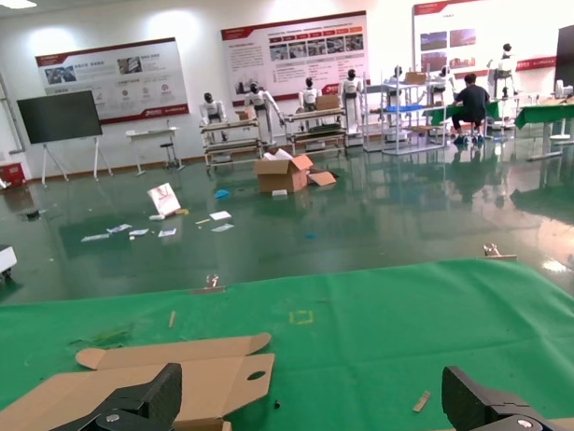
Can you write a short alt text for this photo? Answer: A robot's view over a green-covered table into a large room with several humanoid robots, wall posters and litter on a shiny floor.
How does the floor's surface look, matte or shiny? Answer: It's glossy and shows reflections of the things in the room.
Estimate how far the spot located at (223, 383) lies from the surface at (427, 123) in the physical scene. Answer in feet. Answer: Roughly 21.5 ft.
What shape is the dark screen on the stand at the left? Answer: It's a wide, flat rectangle.
